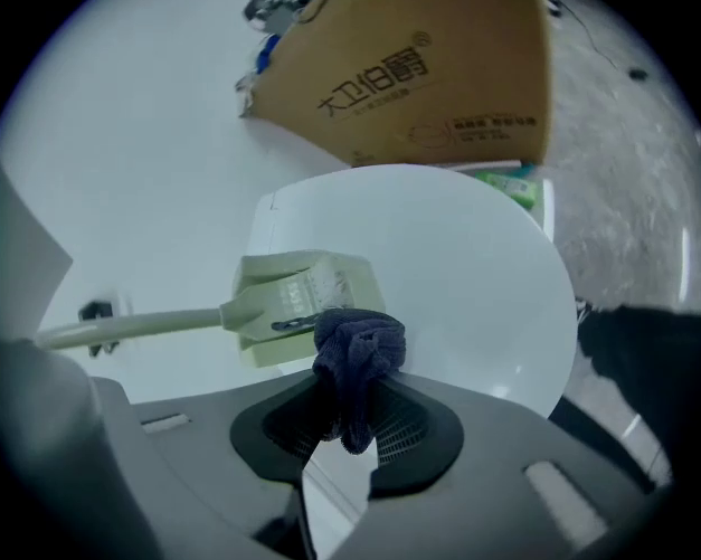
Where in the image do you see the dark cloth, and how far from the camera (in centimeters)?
column 359, row 341, 9.3cm
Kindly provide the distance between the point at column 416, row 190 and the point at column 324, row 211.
Looks like 13.3cm.
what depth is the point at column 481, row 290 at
I'd estimate 10.1cm.
